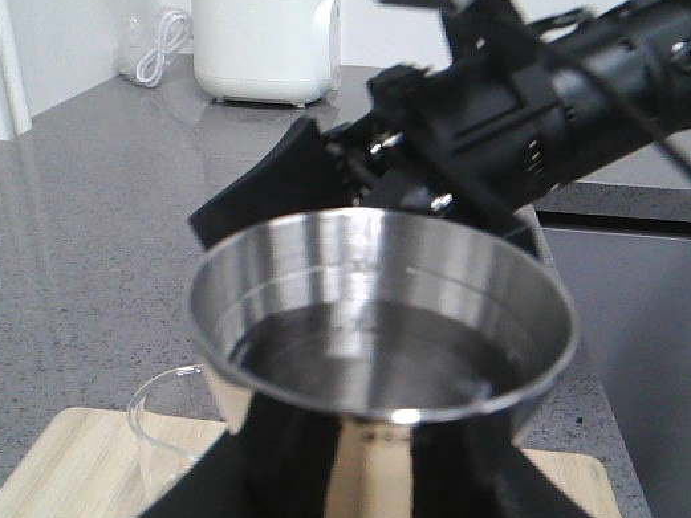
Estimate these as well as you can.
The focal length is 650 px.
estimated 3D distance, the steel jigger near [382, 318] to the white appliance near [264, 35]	0.80 m.
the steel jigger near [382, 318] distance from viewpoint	0.11 m.
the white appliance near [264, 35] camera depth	0.84 m.
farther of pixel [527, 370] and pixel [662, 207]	Pixel [662, 207].
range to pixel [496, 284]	0.10 m.
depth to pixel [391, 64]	1.18 m.
